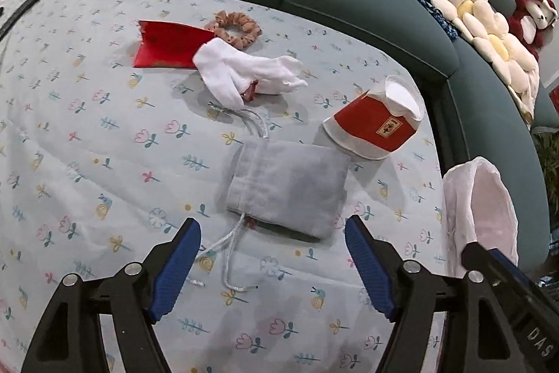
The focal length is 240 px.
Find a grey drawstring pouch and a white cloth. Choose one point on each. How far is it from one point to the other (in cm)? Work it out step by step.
Grey drawstring pouch: pixel (290, 185), depth ≈ 19.1 cm
White cloth: pixel (227, 70), depth ≈ 21.7 cm
Gap in the image plane ≈ 11.8 cm
Depth gap = 21.7 − 19.1 = 2.6 cm
Total distance = √(gap in the image plane² + depth gap²) = √(11.8² + 2.6²) = 12.1 cm
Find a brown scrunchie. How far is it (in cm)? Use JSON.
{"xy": [223, 20], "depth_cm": 28.0}
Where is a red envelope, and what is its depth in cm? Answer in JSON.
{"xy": [168, 45], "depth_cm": 23.8}
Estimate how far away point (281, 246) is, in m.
0.188
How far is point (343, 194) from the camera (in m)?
0.225
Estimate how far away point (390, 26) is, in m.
0.634
